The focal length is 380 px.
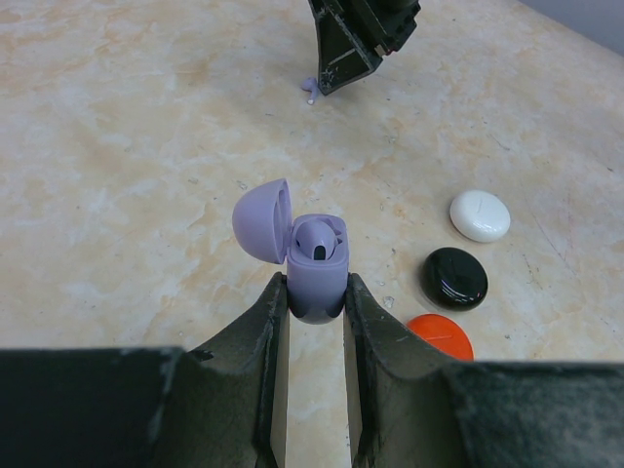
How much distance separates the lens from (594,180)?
0.389 meters

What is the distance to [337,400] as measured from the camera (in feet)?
0.753

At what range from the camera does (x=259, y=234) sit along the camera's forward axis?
0.383 feet

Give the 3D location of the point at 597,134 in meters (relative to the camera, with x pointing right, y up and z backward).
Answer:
(0.325, 0.116, -0.436)

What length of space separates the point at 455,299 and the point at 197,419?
0.241 metres

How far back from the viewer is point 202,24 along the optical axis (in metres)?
0.422

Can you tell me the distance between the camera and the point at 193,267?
0.261m

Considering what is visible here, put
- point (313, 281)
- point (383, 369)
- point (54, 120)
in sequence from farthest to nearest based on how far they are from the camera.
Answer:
point (54, 120) → point (313, 281) → point (383, 369)

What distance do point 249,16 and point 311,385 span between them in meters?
0.421

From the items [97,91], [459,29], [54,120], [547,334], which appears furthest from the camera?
[459,29]

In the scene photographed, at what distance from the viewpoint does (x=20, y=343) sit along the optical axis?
0.216 m

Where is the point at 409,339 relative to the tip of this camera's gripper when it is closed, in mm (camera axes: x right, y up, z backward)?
(20, -4, 65)

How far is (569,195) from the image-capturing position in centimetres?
36.9

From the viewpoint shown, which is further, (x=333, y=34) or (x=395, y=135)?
(x=395, y=135)

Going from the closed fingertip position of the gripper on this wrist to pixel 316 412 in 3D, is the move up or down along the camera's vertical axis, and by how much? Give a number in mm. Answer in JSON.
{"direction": "down", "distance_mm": 86}

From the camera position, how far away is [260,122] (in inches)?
13.84

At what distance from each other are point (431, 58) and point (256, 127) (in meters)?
0.259

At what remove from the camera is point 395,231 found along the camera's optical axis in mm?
308

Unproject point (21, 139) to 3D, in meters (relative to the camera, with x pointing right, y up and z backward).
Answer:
(-0.231, 0.074, -0.295)

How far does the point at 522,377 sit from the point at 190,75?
1.324 ft

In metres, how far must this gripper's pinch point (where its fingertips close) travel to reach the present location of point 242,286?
0.123

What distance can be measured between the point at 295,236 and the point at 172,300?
0.155m

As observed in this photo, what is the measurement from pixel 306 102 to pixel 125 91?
168 millimetres

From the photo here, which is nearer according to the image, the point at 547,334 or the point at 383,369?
the point at 383,369

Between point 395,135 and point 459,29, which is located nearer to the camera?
point 395,135

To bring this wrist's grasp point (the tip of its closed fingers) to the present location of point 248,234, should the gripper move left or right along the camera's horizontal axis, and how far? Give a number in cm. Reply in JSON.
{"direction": "left", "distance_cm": 2.2}

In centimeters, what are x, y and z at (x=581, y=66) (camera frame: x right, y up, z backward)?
(36.7, 23.3, -52.3)
